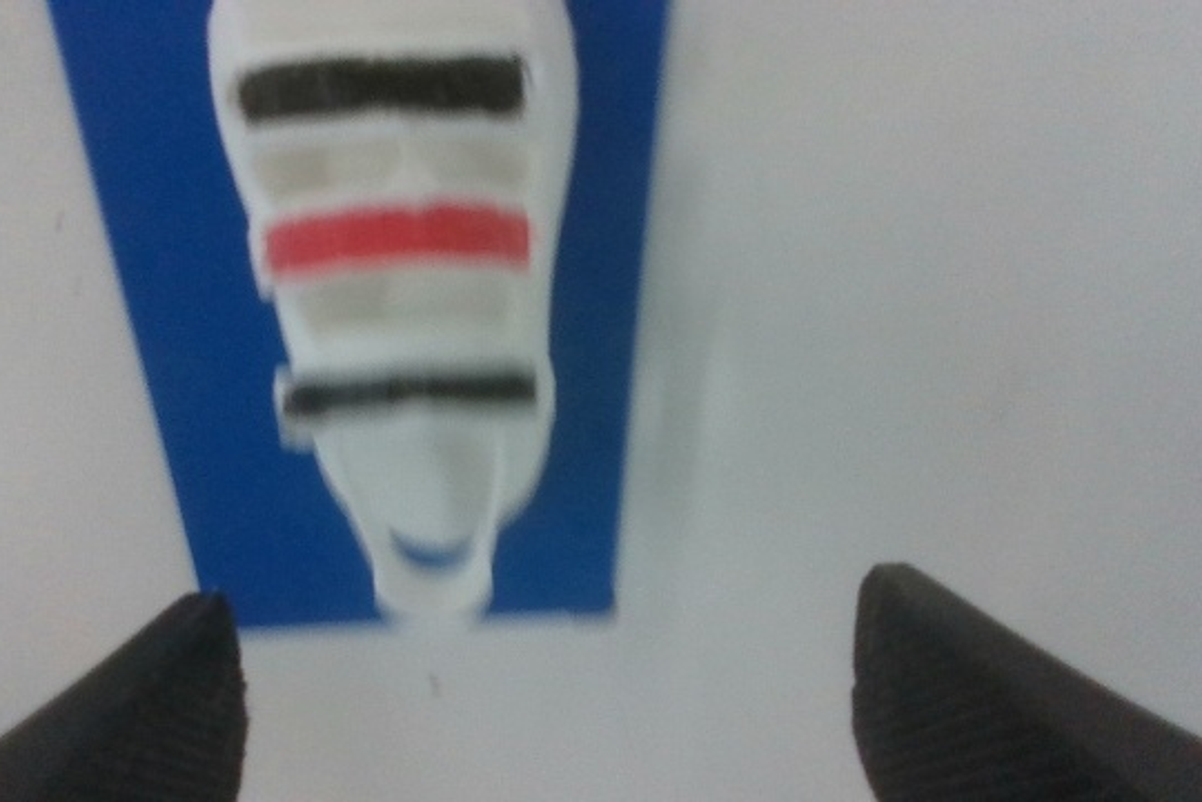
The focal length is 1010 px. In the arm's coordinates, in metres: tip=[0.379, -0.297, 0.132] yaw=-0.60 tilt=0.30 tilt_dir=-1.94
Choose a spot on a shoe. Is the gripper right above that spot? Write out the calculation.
Shoe: at (399, 290)
Spot straight below the gripper: (520, 322)
Offset right in the picture: about -0.019 m
Offset up in the picture: about 0.009 m
Picture right, in the arm's axes = (cos(yaw), sin(yaw)) = (cos(-0.60), sin(-0.60)) = (0.825, -0.565)
Picture up, in the arm's axes = (-sin(yaw), cos(yaw)) = (0.565, 0.825)
Move = offset right * picture right + offset up * picture up = -0.019 * (0.825, -0.565) + 0.009 * (0.565, 0.825) = (-0.011, 0.018) m
New position = tip + move = (0.379, -0.297) + (-0.011, 0.018) = (0.368, -0.279) m
Length of the move = sqrt((-0.011)^2 + 0.018^2) = 0.021 m
Lined up (within 0.02 m)? 0.021 >= 0.02, so no
